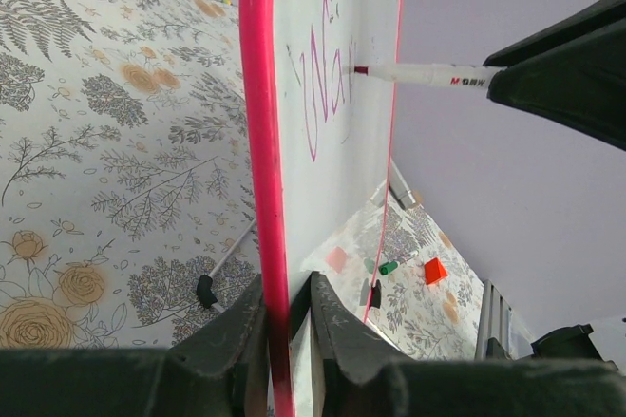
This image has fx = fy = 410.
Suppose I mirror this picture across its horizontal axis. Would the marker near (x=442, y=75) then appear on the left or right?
Right.
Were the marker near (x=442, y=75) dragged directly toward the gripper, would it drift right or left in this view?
Left.
